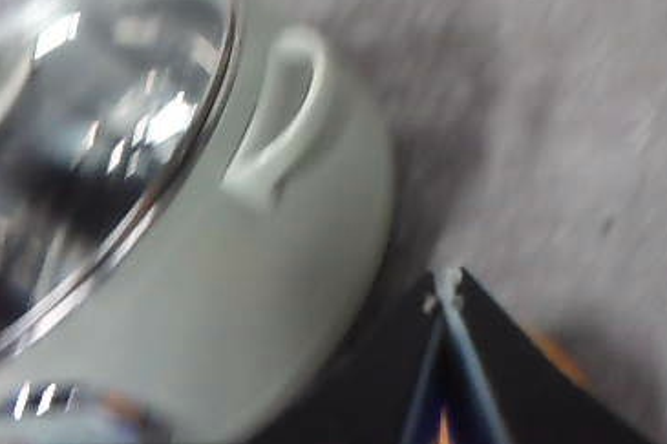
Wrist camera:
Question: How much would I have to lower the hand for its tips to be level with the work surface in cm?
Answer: approx. 19 cm

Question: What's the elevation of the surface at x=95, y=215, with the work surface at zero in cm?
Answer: approx. 6 cm

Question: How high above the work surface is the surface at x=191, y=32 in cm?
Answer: approx. 11 cm

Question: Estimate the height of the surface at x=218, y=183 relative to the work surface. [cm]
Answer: approx. 12 cm

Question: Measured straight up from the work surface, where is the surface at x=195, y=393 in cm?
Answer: approx. 7 cm

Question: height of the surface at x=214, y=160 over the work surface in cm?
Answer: approx. 13 cm

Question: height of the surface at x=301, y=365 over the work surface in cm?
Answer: approx. 3 cm

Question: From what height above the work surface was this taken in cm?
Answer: approx. 30 cm

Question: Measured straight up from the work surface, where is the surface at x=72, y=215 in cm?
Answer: approx. 7 cm

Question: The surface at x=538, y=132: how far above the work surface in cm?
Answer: approx. 0 cm

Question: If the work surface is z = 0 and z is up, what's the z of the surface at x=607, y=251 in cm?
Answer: approx. 0 cm

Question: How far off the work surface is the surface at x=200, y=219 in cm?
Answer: approx. 12 cm

